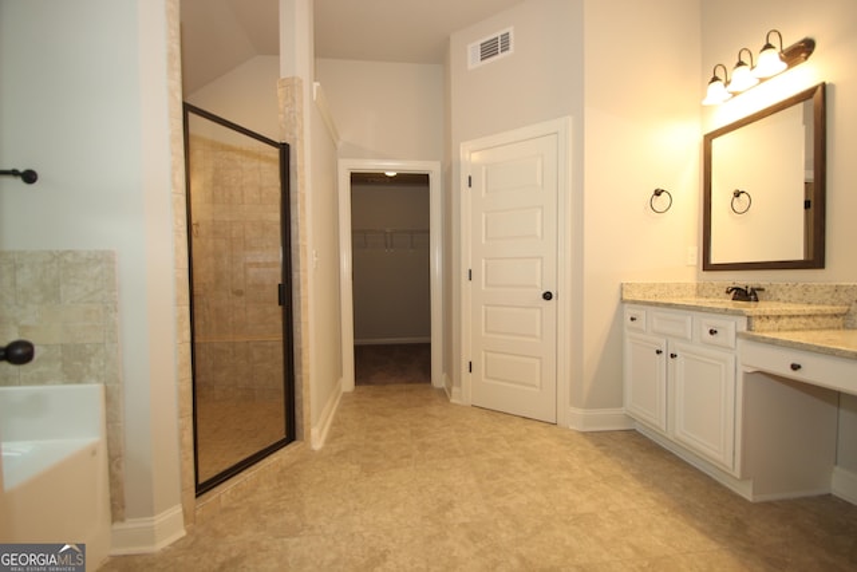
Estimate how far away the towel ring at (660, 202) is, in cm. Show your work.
Edges: (660, 187), (660, 214)
Actual span ≈ 18.7 cm
Span in pixels = 214 - 187 = 27 px
Focal length ≈ 360 px
Distance from the camera = focal length * actual span / span in pixels = 360 * 18.7 / 27 = 249.3 cm
